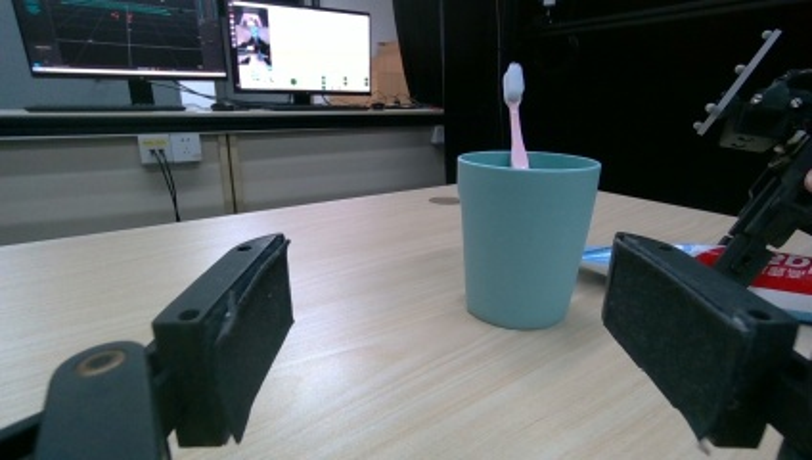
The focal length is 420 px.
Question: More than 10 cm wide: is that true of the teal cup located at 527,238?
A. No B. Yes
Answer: A

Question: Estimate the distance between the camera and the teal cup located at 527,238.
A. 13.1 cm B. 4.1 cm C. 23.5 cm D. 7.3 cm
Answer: C

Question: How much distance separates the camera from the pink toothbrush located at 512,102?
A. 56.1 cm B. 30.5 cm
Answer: B

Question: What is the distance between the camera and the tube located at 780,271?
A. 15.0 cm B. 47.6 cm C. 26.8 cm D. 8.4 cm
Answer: C

